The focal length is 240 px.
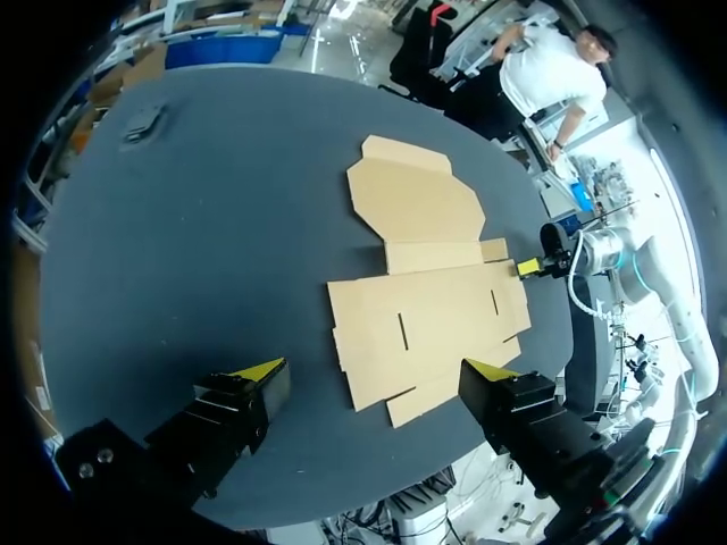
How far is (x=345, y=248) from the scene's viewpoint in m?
0.27

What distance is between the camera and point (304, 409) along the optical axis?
0.21m

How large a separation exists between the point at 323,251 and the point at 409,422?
8.91 inches

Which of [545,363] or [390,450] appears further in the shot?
[545,363]

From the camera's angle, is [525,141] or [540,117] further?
[540,117]

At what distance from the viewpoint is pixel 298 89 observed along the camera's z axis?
0.30m

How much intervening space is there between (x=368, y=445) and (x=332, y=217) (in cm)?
26.7

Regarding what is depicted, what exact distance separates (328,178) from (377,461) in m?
0.35

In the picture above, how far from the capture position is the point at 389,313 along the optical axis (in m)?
0.28

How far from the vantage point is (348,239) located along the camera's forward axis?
0.28 metres

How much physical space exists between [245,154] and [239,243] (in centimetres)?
12.3

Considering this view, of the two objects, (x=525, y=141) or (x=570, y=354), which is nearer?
(x=570, y=354)

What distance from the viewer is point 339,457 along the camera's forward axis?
0.20 m

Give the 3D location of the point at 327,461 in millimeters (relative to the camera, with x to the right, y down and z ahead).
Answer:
(-49, 192, 197)

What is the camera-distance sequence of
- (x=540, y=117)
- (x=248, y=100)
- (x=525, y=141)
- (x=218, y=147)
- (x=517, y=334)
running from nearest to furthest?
1. (x=218, y=147)
2. (x=248, y=100)
3. (x=517, y=334)
4. (x=525, y=141)
5. (x=540, y=117)

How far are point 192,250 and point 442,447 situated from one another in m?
0.39

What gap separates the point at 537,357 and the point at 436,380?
31.1 cm

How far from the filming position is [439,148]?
1.378 ft

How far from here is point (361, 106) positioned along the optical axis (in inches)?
14.01

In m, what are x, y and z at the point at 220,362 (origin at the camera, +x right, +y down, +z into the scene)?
(-0.143, 0.077, 0.181)

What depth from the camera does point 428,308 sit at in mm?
303

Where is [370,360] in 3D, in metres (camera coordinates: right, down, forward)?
(-0.003, 0.086, 0.249)

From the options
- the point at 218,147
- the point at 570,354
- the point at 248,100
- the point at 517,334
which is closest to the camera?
the point at 218,147
